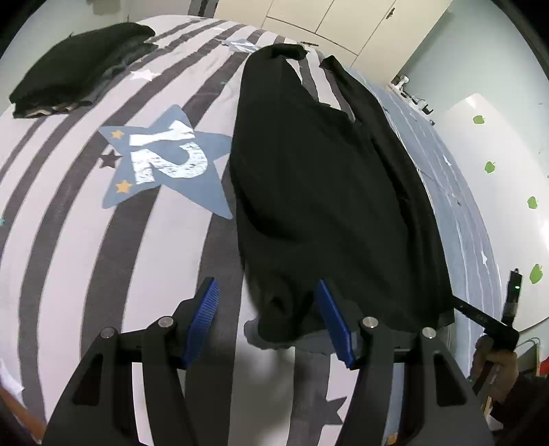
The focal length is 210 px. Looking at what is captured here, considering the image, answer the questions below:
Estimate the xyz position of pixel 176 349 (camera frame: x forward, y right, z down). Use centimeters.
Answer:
(6.0, -3.2, 4.4)

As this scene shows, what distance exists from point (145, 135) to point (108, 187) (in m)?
0.099

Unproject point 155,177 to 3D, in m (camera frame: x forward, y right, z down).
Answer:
(0.223, -0.133, -0.057)

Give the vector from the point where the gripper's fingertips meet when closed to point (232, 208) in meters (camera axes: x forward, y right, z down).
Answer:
(0.102, -0.039, -0.054)

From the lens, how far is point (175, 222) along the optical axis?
0.208m

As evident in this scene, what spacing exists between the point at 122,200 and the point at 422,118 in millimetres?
1547

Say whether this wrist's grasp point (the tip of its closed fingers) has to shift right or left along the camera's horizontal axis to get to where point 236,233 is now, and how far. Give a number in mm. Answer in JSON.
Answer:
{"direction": "left", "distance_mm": 33}

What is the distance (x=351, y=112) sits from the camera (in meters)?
0.456

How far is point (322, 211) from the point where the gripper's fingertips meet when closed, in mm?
134

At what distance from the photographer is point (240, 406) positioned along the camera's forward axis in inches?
5.52

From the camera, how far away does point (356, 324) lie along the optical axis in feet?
0.245

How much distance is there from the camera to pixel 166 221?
0.674ft

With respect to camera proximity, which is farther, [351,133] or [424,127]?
[424,127]

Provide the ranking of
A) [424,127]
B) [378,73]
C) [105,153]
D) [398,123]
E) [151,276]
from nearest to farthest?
1. [151,276]
2. [105,153]
3. [398,123]
4. [424,127]
5. [378,73]

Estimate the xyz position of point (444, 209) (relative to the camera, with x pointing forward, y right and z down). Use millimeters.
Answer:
(487, 552, -51)

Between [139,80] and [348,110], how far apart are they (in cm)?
49.9

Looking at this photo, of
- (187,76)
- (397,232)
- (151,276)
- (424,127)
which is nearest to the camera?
(151,276)

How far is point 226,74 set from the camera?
38.8 cm

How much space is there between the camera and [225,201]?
0.766 feet

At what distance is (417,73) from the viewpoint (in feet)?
4.242

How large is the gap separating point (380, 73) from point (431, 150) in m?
1.064

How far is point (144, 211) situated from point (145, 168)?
0.061 meters

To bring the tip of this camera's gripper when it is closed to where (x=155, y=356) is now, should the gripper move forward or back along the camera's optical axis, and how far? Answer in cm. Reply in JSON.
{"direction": "back", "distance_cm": 7.8}

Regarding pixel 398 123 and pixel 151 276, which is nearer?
pixel 151 276

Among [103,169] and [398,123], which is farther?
[398,123]

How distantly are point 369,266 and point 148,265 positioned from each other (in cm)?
24.3

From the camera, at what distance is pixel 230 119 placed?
1.004 feet
